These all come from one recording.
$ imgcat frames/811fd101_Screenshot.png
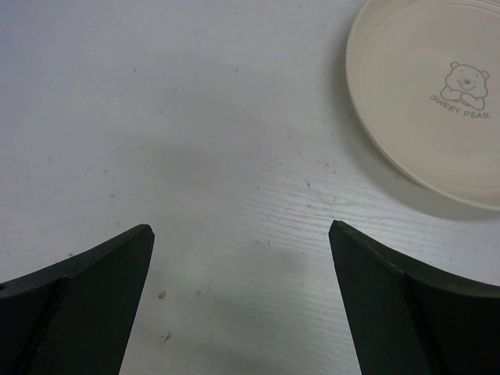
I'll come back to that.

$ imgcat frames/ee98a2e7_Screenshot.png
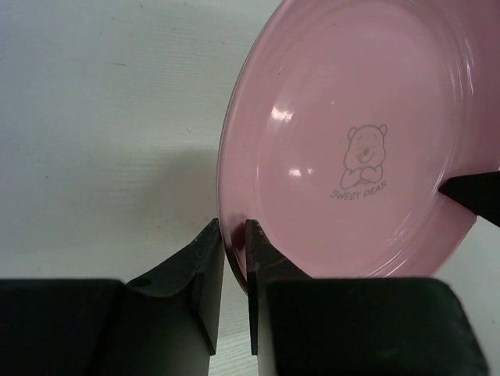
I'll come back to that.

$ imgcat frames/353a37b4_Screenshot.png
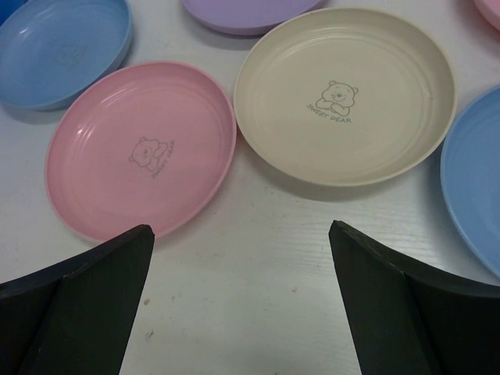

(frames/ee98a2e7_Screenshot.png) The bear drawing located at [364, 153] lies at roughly 17.7 cm from the camera.
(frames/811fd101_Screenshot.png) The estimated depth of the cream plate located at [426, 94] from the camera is 23.7 cm.
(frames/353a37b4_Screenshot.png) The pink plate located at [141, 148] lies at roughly 32.7 cm from the camera.
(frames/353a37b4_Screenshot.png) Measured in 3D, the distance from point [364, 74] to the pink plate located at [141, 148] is 24.3 cm.
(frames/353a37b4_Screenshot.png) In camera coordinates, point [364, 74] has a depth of 31.1 cm.
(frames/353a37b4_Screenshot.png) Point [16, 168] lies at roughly 34.8 cm from the camera.
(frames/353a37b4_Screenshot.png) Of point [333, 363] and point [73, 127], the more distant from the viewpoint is point [73, 127].
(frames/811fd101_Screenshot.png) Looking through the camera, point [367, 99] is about 23.6 cm away.
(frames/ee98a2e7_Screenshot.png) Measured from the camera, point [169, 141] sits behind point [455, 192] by 6.7 cm.
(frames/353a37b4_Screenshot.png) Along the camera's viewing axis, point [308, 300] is 24.8 cm out.
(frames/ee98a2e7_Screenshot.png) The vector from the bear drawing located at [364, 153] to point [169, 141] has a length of 17.2 cm.
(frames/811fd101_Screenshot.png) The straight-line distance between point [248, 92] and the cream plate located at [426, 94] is 13.8 cm.
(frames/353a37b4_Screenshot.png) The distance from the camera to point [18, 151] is 35.7 cm.
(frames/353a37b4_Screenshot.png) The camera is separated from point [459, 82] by 29.2 cm.
